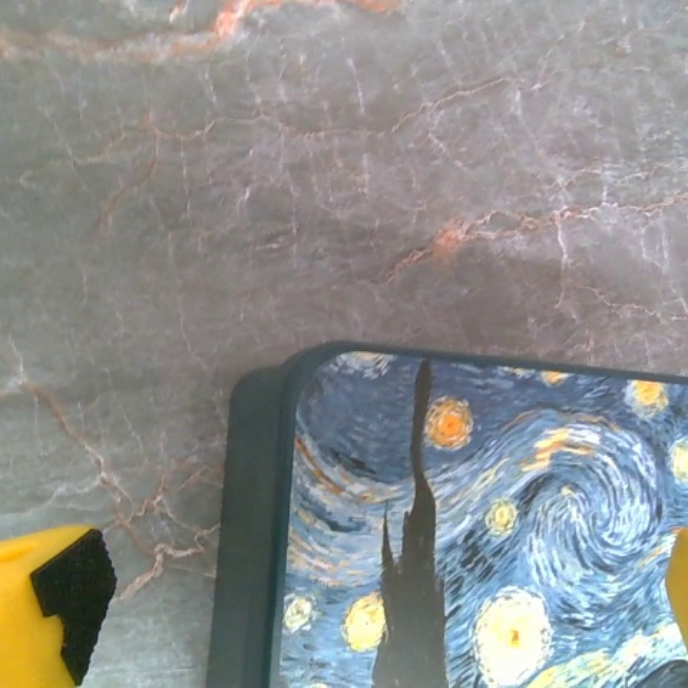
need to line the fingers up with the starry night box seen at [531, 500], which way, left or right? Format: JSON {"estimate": "right"}
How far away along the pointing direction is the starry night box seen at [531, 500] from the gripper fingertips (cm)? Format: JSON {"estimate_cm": 4.2}
